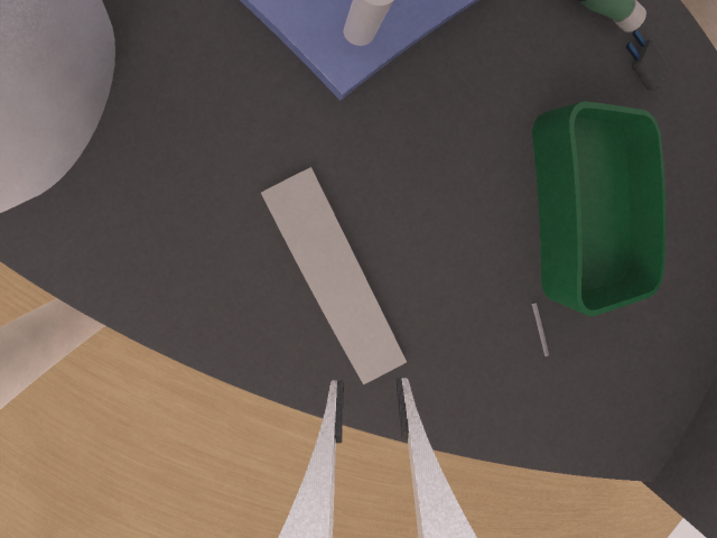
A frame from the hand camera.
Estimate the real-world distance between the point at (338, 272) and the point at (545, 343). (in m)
0.16 meters

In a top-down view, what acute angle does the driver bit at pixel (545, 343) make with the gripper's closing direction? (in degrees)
67°

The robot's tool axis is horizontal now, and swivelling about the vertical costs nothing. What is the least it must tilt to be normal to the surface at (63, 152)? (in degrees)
11°

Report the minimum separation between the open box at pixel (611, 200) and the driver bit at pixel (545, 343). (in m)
0.01 meters

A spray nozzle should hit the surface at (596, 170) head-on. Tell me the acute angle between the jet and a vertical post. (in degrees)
0°

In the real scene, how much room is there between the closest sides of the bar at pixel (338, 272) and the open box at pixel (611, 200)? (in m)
0.11 meters

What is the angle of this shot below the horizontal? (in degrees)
76°

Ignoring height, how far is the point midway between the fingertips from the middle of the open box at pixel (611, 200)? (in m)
0.20 meters

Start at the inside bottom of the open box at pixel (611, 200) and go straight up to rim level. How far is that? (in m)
0.04 meters

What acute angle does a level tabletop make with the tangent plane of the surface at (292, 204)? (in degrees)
0°

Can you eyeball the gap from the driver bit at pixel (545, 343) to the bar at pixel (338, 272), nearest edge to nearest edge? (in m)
0.10 meters

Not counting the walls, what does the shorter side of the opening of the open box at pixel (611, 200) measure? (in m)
0.09 meters

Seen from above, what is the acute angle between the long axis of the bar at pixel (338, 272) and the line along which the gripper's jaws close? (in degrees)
66°

